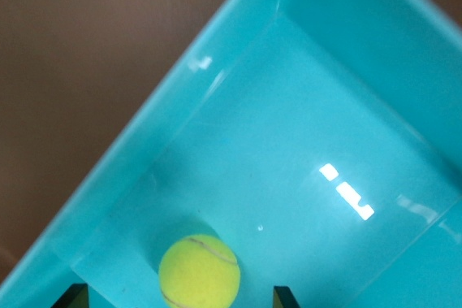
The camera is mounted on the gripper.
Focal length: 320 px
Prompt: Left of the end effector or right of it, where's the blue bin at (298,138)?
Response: right

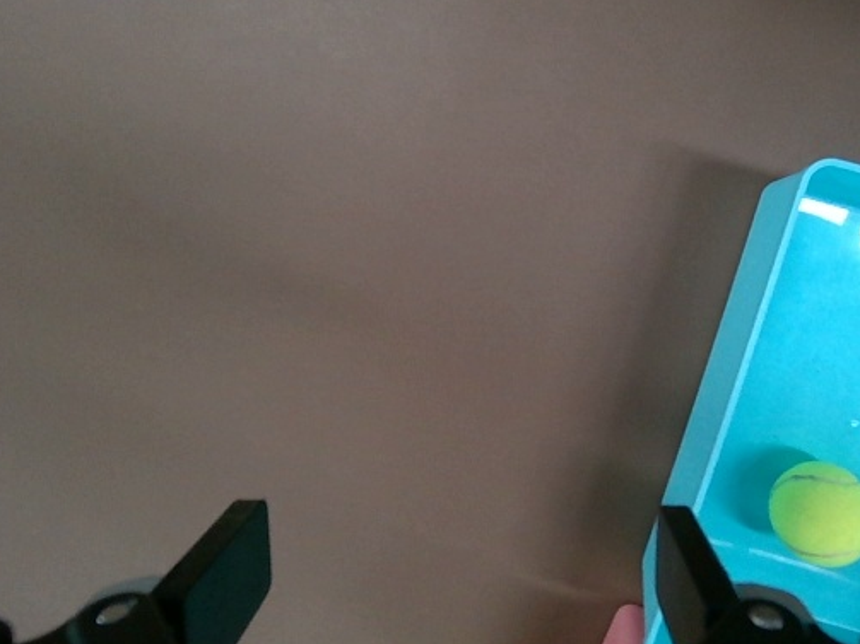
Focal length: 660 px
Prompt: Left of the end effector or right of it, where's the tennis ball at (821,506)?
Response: right

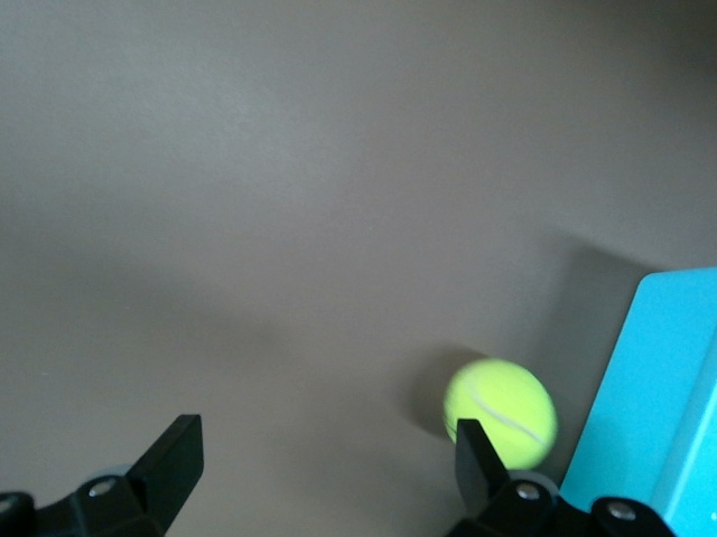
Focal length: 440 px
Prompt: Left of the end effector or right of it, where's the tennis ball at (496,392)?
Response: right

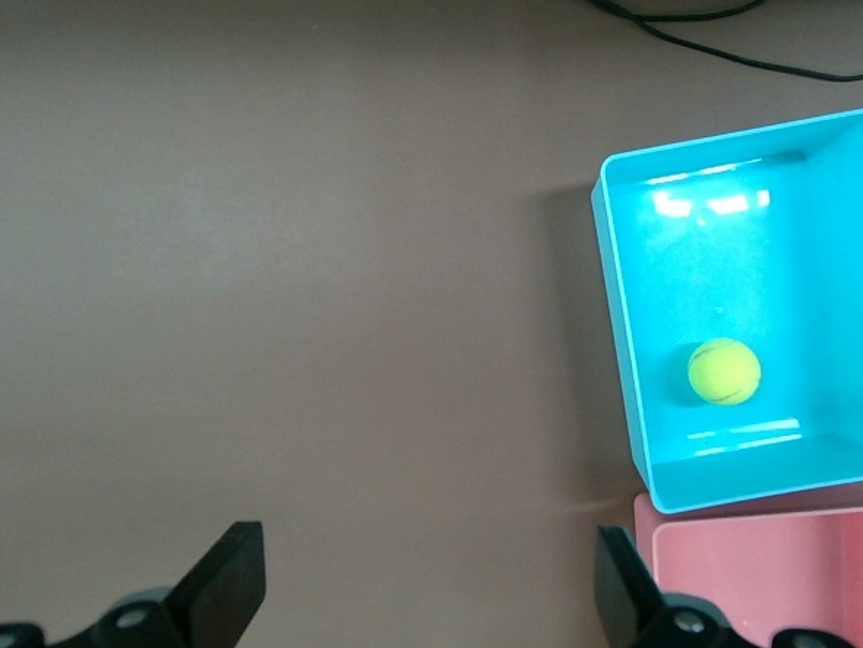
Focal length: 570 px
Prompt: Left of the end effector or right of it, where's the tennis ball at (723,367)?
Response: right

